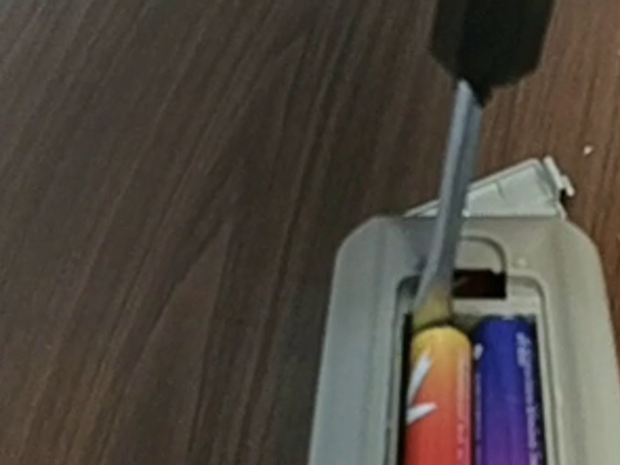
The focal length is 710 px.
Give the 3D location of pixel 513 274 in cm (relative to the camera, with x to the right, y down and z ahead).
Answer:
(3.3, 0.7, 11.2)

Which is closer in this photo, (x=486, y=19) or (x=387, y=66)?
(x=486, y=19)

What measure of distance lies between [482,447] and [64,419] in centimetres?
18.9

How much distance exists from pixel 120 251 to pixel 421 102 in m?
0.12

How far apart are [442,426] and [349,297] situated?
0.03 meters

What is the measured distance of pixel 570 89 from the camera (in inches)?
8.37

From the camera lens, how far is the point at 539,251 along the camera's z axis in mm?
115

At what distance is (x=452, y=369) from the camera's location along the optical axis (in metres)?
0.10

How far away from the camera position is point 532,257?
0.374 ft

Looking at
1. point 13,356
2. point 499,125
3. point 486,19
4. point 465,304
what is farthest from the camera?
point 13,356

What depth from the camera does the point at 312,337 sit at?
213 millimetres

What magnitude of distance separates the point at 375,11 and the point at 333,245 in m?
0.10

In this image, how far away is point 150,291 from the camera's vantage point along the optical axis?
0.25 meters

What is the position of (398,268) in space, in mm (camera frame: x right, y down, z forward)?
(15, 6, 117)

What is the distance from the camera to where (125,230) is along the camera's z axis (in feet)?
0.87

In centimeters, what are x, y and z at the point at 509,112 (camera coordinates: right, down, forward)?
(6.3, -3.9, 21.8)

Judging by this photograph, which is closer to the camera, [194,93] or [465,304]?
[465,304]

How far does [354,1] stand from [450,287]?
0.19 metres

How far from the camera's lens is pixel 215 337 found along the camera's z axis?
0.23 m

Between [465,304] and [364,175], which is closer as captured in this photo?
[465,304]

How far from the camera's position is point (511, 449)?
0.09 m

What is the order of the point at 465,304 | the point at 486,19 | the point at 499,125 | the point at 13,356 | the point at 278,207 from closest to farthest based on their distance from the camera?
1. the point at 486,19
2. the point at 465,304
3. the point at 499,125
4. the point at 278,207
5. the point at 13,356

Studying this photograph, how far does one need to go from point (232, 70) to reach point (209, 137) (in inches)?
1.24
